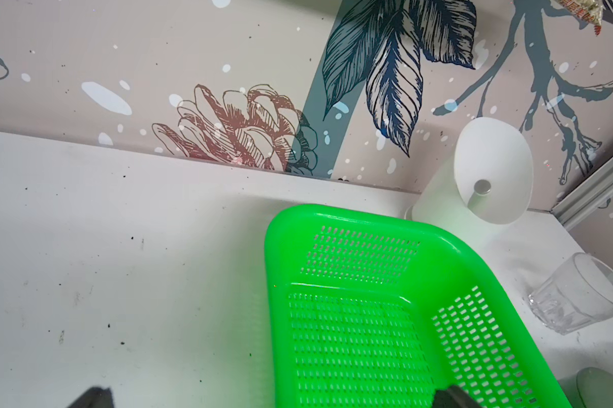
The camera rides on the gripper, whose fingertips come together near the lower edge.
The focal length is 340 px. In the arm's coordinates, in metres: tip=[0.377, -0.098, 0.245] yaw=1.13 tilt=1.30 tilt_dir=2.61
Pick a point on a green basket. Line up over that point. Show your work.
Green basket: at (393, 315)
Going straight down, the gripper lands: below the image
Gap right in the image ~ 0.218 m
Gap up in the image ~ 0.182 m
Image right, in the arm's axes = (cos(yaw), sin(yaw)) = (cos(1.13), sin(1.13)) = (0.427, 0.904)
Image up, in the arm's axes = (-sin(yaw), cos(yaw)) = (-0.904, 0.427)
Move = gap right * image right + gap up * image up = 0.218 * (0.427, 0.904) + 0.182 * (-0.904, 0.427) = (-0.071, 0.275) m
New position = tip + move = (0.377, -0.098) + (-0.071, 0.275) = (0.306, 0.177) m
Distance to move = sqrt((-0.071)**2 + 0.275**2) = 0.284 m
Already lined up (within 0.02 m)? 0.284 >= 0.02, so no
